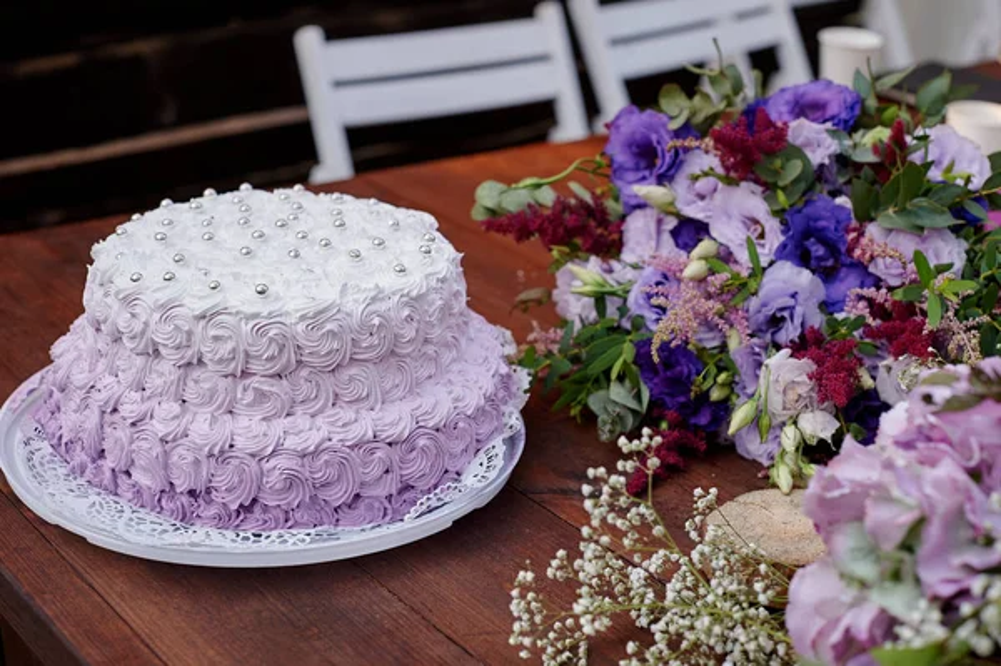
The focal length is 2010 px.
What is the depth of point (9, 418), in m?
1.351
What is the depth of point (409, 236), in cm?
134.7
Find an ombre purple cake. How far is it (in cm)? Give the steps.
Position in the image: (276, 363)
Edge pixels: (45, 373), (506, 359)
Span in pixels = √((506 - 45)² + (373 - 359)²) = 461 px
True span ≈ 28.8 cm
Depth = focal length · true span / span in pixels = 2010 · 28.8 / 461 = 125.6 cm
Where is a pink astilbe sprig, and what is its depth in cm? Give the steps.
Position in the image: (564, 226)
Edge pixels: (484, 221), (621, 231)
Span in pixels = √((621 - 484)² + (231 - 221)²) = 137 px
True span ≈ 9.7 cm
Depth = focal length · true span / span in pixels = 2010 · 9.7 / 137 = 142.3 cm
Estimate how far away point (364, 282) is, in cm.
127.0
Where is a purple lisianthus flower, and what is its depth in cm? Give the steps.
Position in the image: (824, 249)
Edge pixels: (803, 204), (843, 307)
Span in pixels = √((843 - 803)² + (307 - 204)²) = 110 px
True span ≈ 7.4 cm
Depth = focal length · true span / span in pixels = 2010 · 7.4 / 110 = 135.2 cm
